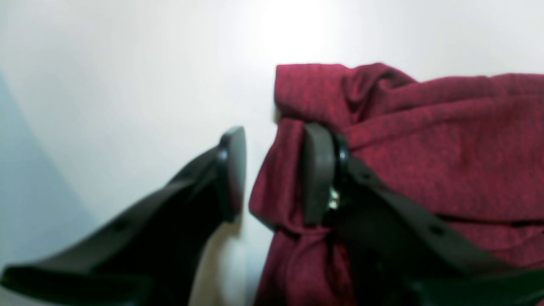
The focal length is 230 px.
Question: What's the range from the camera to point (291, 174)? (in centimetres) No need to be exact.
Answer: Point (291, 174) sits about 10 cm away.

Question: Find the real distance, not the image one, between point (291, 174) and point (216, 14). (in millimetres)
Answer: 96 mm

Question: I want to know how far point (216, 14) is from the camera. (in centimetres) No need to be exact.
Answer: Close to 12 cm.

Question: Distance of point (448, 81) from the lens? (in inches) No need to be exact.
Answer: 4 in.

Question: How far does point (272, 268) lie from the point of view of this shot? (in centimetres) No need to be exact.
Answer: Looks like 11 cm.

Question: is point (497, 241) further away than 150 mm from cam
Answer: No.

